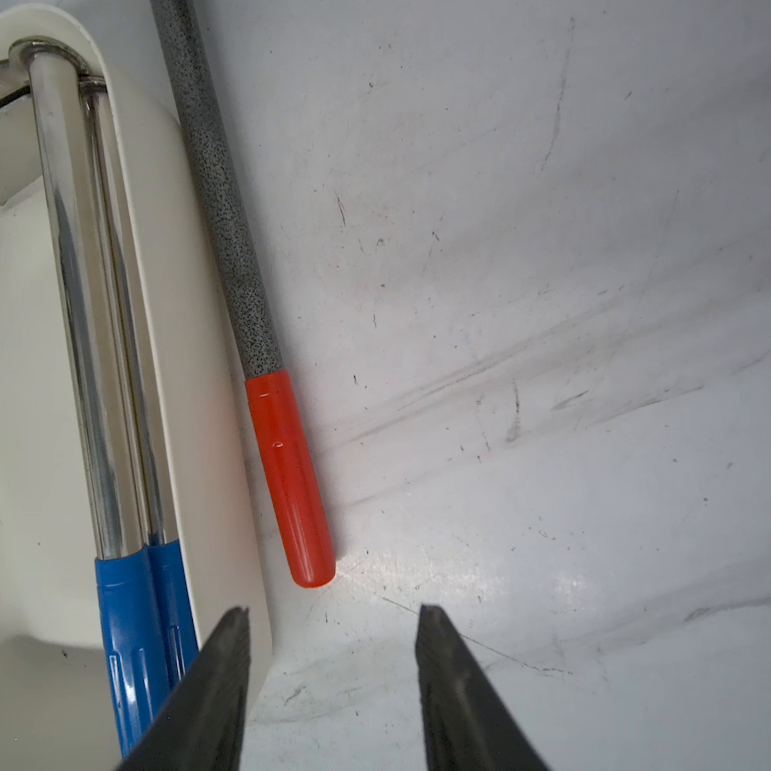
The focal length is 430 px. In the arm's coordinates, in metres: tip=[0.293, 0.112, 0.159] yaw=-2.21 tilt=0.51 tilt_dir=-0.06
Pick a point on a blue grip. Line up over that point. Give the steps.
Blue grip: at (126, 576)
Spot straight below the gripper: (415, 476)
Gap right in the picture ≈ -0.134 m
Gap up in the picture ≈ -0.043 m
Picture right, in the arm's axes = (cos(yaw), sin(yaw)) = (cos(-2.21), sin(-2.21)) = (-0.597, -0.803)
Picture up, in the arm's axes = (-sin(yaw), cos(yaw)) = (0.803, -0.597)
Move = gap right * picture right + gap up * picture up = -0.134 * (-0.597, -0.803) + (-0.043) * (0.803, -0.597) = (0.045, 0.133) m
Goal = tip + move = (0.293, 0.112) + (0.045, 0.133) = (0.338, 0.245) m
Distance to move = sqrt(0.045^2 + 0.133^2) = 0.140 m
Lined up before moving (within 0.02 m)? 0.140 >= 0.02, so no
